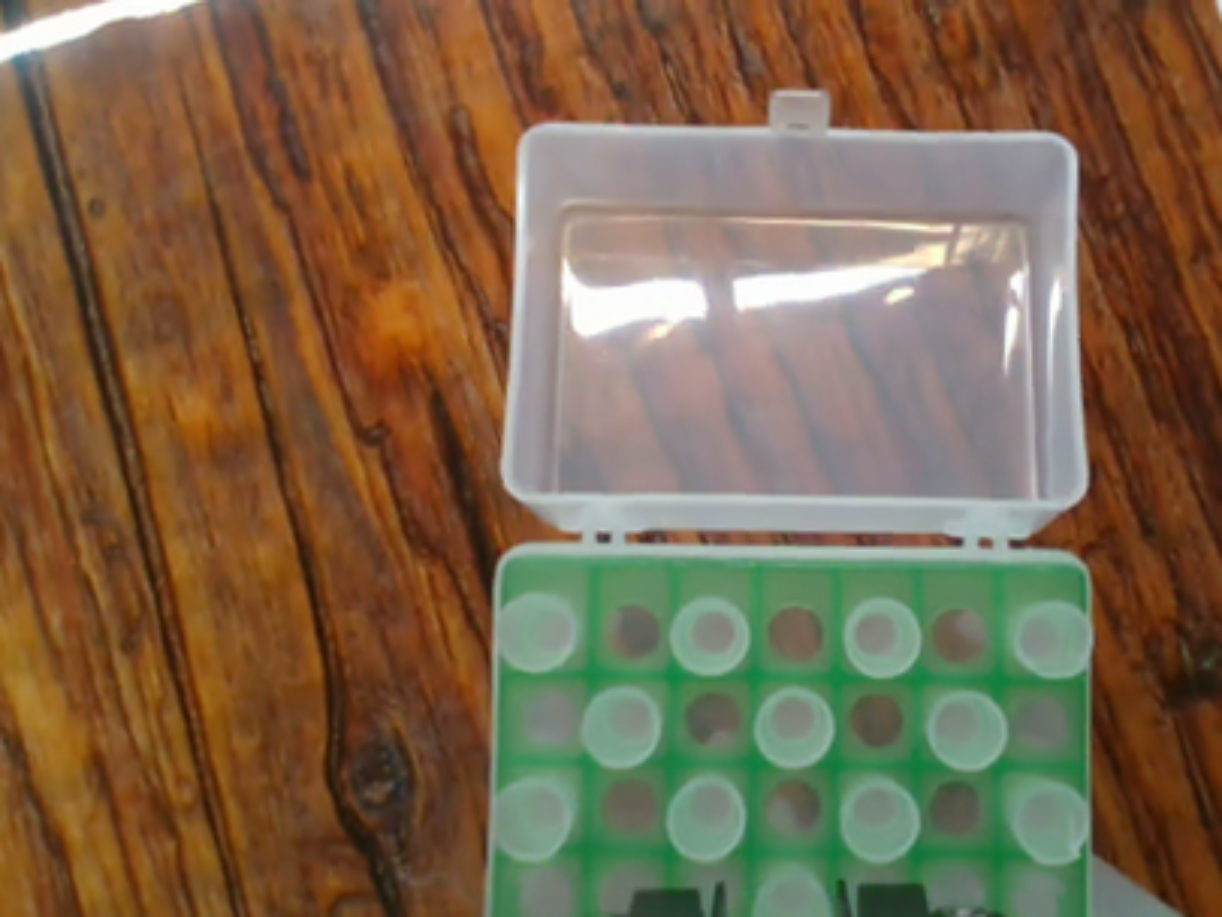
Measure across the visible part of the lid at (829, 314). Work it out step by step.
True span ≈ 12.8 cm
Edge pixels: (515, 312), (1076, 316)
Span in the image = sqrt((1076 - 515)^2 + (316 - 312)^2) = 561 px
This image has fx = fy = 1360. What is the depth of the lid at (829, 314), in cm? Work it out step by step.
Distance from the camera = focal length * true span / span in the image = 1360 * 12.8 / 561 = 31.0 cm
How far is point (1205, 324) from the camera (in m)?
0.419
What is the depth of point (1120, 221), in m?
0.420
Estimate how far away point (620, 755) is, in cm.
26.6
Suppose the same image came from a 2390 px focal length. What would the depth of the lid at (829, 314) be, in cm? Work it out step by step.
Distance from the camera = focal length * true span / span in the image = 2390 * 12.8 / 561 = 54.5 cm
